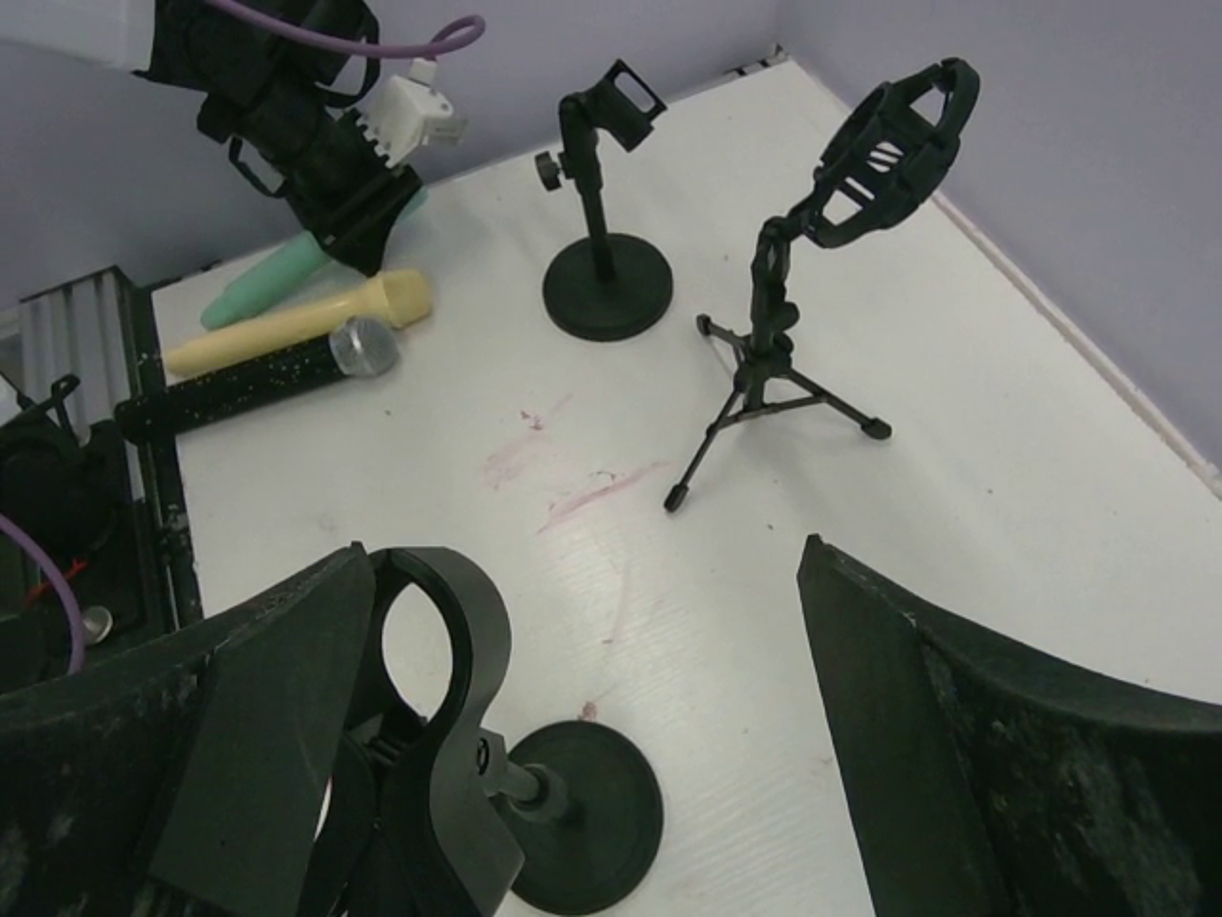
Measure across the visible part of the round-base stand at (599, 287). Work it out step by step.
True span ≈ 11.2 cm
Endpoints: (545, 287), (673, 287)
Apparent span = 673 − 545 = 128 px
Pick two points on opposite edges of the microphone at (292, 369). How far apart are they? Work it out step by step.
True span ≈ 24.0 cm
Endpoints: (118, 428), (393, 336)
Apparent span = √((393 − 118)² + (428 − 336)²) = 290 px
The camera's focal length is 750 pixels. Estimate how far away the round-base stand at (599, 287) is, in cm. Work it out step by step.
Depth = focal length × true span ÷ apparent span = 750 × 11.2 ÷ 128 = 65.6 cm
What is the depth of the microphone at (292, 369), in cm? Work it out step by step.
Depth = focal length × true span ÷ apparent span = 750 × 24.0 ÷ 290 = 62.1 cm
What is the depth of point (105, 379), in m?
0.670
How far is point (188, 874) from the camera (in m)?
0.084
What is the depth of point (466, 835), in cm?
18.6
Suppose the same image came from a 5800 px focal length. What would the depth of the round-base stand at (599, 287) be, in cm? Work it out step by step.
Depth = focal length × true span ÷ apparent span = 5800 × 11.2 ÷ 128 = 507.5 cm
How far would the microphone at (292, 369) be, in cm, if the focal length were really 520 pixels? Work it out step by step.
Depth = focal length × true span ÷ apparent span = 520 × 24.0 ÷ 290 = 43.0 cm
